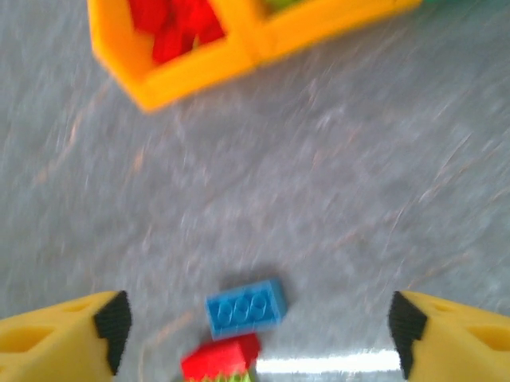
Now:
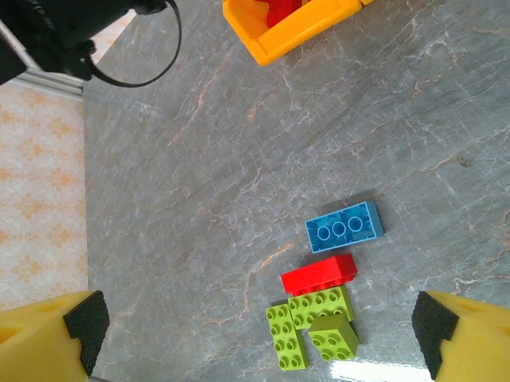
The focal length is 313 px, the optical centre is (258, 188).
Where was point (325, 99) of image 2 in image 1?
[223, 156]
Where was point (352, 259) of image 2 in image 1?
[256, 338]
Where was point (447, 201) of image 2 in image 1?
[346, 280]
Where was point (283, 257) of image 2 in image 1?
[181, 331]
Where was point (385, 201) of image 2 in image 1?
[288, 275]
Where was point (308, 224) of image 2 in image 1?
[208, 301]
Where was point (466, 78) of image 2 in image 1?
[362, 155]
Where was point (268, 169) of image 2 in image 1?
[160, 228]
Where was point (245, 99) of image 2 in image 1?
[131, 141]
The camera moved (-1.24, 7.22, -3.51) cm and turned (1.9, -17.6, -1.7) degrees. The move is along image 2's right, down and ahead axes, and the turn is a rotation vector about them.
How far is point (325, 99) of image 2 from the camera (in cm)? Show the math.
In image 1: (223, 156)
Lens distortion: small
With the camera's turn undone = (223, 156) rotated by (-1.9, 17.6, 1.7) degrees = (321, 167)
Parallax in y = 167 − 99 = 68 px
Pixels from centre = 167 − 188 = -21 px
Depth = (focal length × move down − pixels from centre × move ahead) / parallax = (313 × 7.22 − (-21) × (-3.51)) / 68 = (2259.86 − 73.71) / 68 = 2186.15 / 68 = 32.1 cm
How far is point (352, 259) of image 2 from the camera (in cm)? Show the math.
In image 1: (256, 338)
Lens distortion: small
With the camera's turn undone = (256, 338) rotated by (-1.9, 17.6, 1.7) degrees = (351, 360)
Parallax in y = 360 − 259 = 101 px
Pixels from centre = 360 − 188 = 172 px
Depth = (focal length × move down − pixels from centre × move ahead) / parallax = (313 × 7.22 − 172 × (-3.51)) / 101 = (2259.86 − (-603.72)) / 101 = 2863.58 / 101 = 28.4 cm
